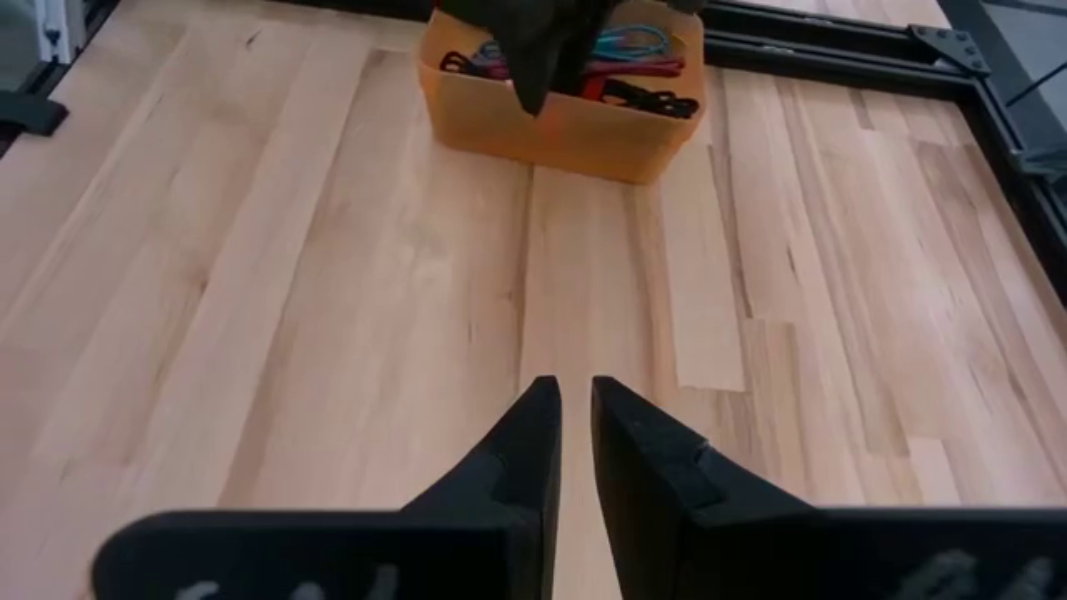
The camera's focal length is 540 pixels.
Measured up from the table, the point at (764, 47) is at 1.6 centimeters.
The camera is 28.3 centimeters above the table.
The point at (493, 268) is 0.0 centimeters above the table.
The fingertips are 18.2 centimeters off the table.
